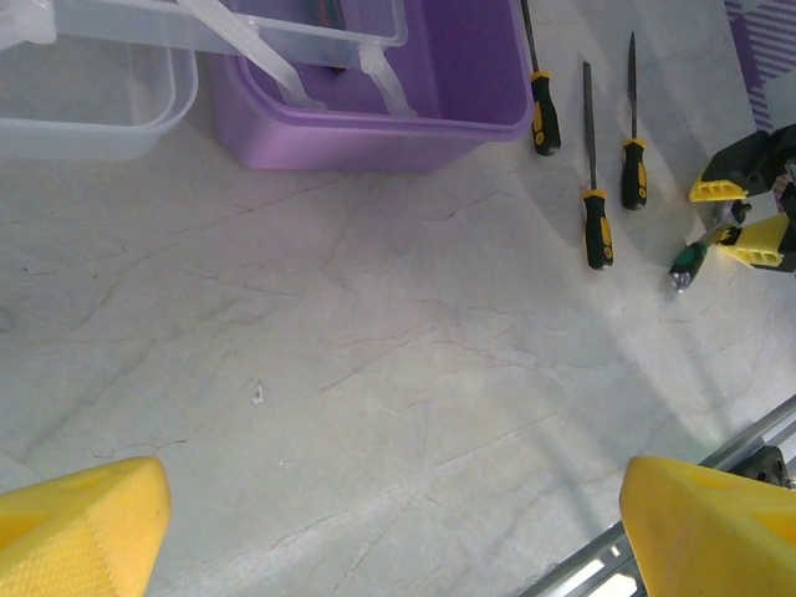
(1) Find: distance between gripper tips and the black-and-yellow screwdriver seen at (598, 230).
Solution: 315 millimeters
